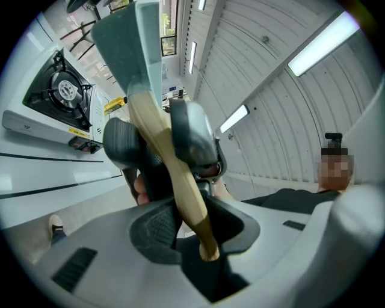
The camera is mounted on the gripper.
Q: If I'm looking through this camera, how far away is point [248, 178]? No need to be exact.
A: Around 273 centimeters.
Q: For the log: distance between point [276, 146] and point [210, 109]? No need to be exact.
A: Around 266 centimeters.
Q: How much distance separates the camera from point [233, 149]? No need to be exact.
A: Around 301 centimeters.
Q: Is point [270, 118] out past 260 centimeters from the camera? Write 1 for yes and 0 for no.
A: 0
